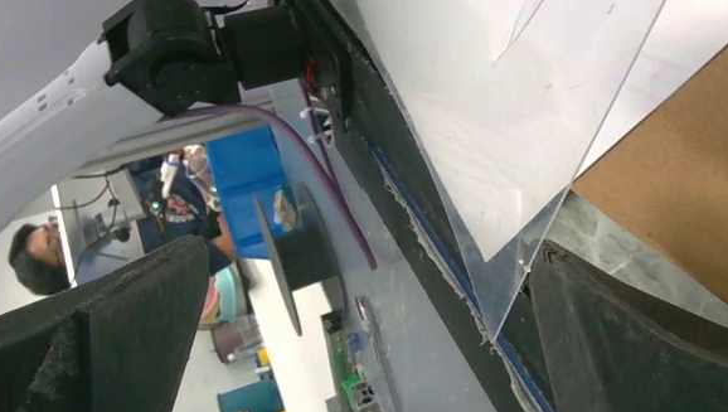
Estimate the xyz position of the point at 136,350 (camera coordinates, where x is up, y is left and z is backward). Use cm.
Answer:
(-2.8, 4.4, -11.0)

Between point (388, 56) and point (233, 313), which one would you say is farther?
point (233, 313)

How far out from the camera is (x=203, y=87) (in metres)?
0.417

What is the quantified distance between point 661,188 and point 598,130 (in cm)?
2.7

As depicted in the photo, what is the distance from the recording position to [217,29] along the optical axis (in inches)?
17.05

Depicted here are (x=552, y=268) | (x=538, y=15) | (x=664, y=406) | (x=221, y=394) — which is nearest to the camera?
(x=664, y=406)

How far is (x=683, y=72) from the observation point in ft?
0.413

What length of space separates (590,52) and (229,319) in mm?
2958

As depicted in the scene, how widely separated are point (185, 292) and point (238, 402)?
269.4 centimetres

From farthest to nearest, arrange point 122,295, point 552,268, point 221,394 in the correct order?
point 221,394 → point 552,268 → point 122,295

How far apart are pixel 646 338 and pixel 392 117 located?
0.265m

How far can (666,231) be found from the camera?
0.145 m

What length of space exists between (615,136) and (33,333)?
0.480ft

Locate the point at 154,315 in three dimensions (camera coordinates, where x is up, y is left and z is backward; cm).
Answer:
(-2.3, 4.4, -11.7)

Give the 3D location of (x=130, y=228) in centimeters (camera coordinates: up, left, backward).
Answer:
(-3.8, 40.4, -96.5)

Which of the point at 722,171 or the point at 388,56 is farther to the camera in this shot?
the point at 388,56

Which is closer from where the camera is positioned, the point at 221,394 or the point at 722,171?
the point at 722,171

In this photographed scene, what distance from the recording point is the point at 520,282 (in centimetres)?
23.9

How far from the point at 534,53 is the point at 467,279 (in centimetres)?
15.0

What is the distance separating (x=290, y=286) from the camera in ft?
2.433

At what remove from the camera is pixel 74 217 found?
3.008 feet

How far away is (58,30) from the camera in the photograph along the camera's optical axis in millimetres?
652

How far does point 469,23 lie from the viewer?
214mm
